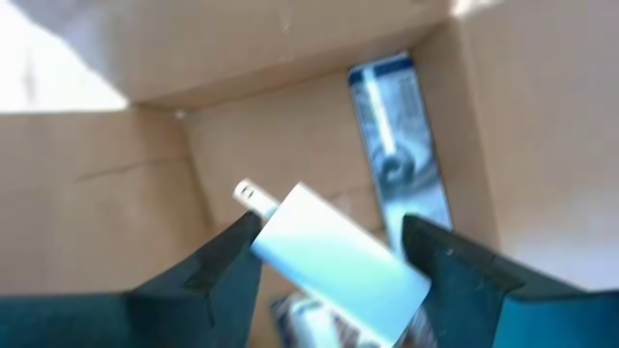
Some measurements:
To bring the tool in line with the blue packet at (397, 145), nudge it right.
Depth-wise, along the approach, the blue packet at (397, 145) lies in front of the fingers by 0.171 m.
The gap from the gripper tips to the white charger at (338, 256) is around 0.024 m.
